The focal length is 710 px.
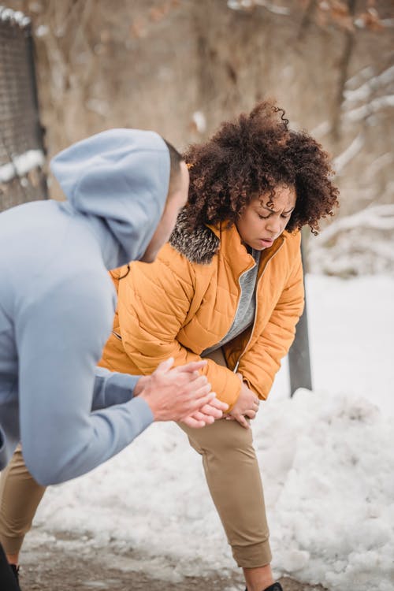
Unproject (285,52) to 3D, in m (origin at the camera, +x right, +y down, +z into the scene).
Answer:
(0.93, -2.55, 7.43)

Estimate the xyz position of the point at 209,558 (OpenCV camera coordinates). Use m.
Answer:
(0.05, 1.16, 3.12)

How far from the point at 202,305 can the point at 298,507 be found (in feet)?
4.17

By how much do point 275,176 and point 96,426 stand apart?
3.86ft

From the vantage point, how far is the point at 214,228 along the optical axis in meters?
2.57

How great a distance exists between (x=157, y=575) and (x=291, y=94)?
5.85 metres

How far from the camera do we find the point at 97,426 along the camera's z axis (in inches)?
68.1

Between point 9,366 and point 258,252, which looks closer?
point 9,366

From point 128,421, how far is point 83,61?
6483 millimetres

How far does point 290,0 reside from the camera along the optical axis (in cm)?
700

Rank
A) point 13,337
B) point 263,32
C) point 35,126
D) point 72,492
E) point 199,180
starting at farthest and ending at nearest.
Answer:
point 263,32
point 35,126
point 72,492
point 199,180
point 13,337

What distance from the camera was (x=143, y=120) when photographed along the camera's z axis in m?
8.07

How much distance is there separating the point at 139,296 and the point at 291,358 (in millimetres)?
1692

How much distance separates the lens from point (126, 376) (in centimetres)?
214

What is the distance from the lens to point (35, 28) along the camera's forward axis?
616 cm

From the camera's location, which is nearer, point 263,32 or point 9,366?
point 9,366

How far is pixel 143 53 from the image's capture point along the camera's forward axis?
808 centimetres

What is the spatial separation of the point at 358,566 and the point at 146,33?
6067 millimetres

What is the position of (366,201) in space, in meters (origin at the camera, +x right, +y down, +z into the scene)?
(1.98, -1.10, 8.30)

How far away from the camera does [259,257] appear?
9.01 ft

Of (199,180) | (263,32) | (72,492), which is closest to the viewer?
(199,180)

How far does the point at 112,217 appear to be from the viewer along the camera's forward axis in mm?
1709
